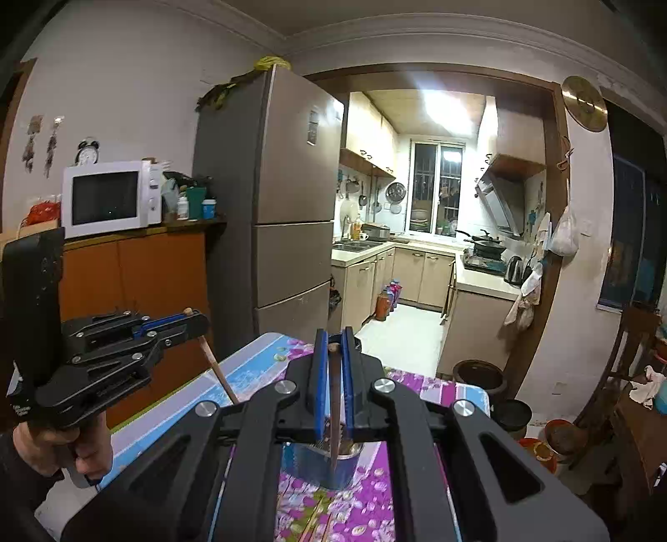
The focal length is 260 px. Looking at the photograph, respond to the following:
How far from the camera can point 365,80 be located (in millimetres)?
1312

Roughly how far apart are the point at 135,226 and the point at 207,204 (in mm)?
332

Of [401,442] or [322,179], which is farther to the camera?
[322,179]

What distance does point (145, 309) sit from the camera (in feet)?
2.59

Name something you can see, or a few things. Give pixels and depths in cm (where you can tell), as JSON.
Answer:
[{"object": "fridge", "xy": [291, 208], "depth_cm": 108.1}, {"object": "orange cabinet", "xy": [137, 283], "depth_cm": 74.5}, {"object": "microwave", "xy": [110, 197]}]

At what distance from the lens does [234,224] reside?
1021mm

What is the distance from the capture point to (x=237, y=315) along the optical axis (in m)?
1.12

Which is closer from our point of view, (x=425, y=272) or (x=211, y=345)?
(x=211, y=345)

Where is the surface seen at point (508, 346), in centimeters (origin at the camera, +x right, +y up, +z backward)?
(121.0, -48.7, -143.1)

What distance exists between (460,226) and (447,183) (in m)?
0.63

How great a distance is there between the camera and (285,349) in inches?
31.74

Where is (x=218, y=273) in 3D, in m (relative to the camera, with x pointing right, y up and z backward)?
(-0.558, 0.014, -1.146)

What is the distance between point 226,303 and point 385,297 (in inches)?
76.90

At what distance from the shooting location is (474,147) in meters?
2.78

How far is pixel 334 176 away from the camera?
1309 millimetres

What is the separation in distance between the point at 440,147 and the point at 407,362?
2.89m

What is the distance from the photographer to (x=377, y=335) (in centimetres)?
244.2

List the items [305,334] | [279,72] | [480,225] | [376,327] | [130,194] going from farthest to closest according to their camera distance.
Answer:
[480,225], [376,327], [305,334], [279,72], [130,194]
